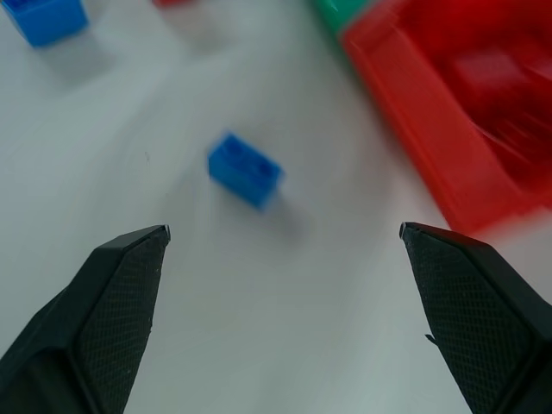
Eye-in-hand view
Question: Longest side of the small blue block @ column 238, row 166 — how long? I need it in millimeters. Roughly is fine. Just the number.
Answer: 34

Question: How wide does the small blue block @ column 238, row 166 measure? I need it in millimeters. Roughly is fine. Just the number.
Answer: 24

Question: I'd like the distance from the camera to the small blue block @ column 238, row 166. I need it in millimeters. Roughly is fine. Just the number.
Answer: 155

